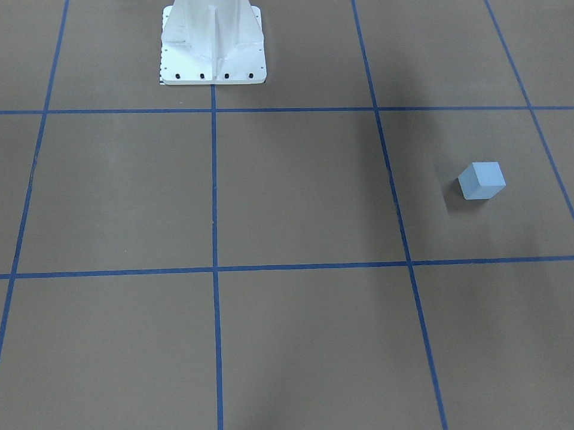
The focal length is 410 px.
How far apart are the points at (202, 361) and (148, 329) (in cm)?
11.8
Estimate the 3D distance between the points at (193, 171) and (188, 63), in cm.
30.1
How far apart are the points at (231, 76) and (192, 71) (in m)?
0.098
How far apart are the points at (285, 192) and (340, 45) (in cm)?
48.8
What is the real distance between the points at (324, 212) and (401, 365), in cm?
33.6
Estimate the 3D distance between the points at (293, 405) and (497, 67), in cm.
101.4
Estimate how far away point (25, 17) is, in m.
1.087
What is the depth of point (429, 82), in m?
1.068
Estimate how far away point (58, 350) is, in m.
0.754
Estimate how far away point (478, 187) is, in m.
0.889
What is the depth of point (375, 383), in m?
0.758
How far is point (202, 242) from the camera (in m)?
0.854
